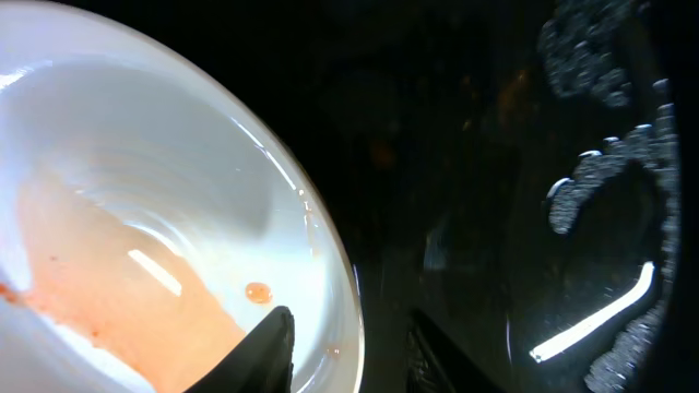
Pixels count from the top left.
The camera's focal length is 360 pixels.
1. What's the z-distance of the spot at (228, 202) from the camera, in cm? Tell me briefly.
Relative to the camera, the spot at (228, 202) sits at a depth of 12.1 centimetres.
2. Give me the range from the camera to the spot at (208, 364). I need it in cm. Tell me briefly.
The spot at (208, 364) lies at roughly 15.1 centimetres from the camera.
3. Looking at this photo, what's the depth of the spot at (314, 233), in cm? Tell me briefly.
The spot at (314, 233) has a depth from the camera of 11.8 centimetres.
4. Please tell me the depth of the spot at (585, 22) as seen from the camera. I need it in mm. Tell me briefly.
The spot at (585, 22) has a depth from the camera of 83 millimetres.
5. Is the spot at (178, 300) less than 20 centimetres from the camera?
yep
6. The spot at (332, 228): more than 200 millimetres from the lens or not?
nope
